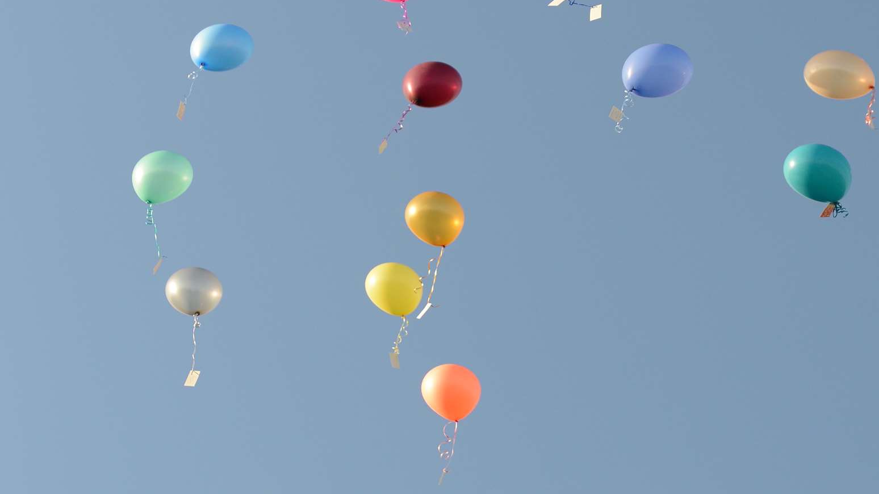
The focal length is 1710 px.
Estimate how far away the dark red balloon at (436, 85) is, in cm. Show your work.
Edge pixels: (402, 84), (462, 84)
Actual span ≈ 32.9 cm
Span in pixels = 462 - 402 = 60 px
Distance from the camera = focal length × actual span / span in pixels = 1710 × 32.9 / 60 = 937.6 cm
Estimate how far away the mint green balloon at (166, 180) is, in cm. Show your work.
Edge pixels: (131, 176), (193, 176)
Actual span ≈ 34.3 cm
Span in pixels = 193 - 131 = 62 px
Distance from the camera = focal length × actual span / span in pixels = 1710 × 34.3 / 62 = 946.0 cm
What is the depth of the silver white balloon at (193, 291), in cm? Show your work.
Edge pixels: (164, 291), (222, 291)
Actual span ≈ 32.2 cm
Span in pixels = 222 - 164 = 58 px
Distance from the camera = focal length × actual span / span in pixels = 1710 × 32.2 / 58 = 949.3 cm
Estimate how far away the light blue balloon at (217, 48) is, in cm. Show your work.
Edge pixels: (189, 48), (253, 48)
Actual span ≈ 35.7 cm
Span in pixels = 253 - 189 = 64 px
Distance from the camera = focal length × actual span / span in pixels = 1710 × 35.7 / 64 = 953.9 cm
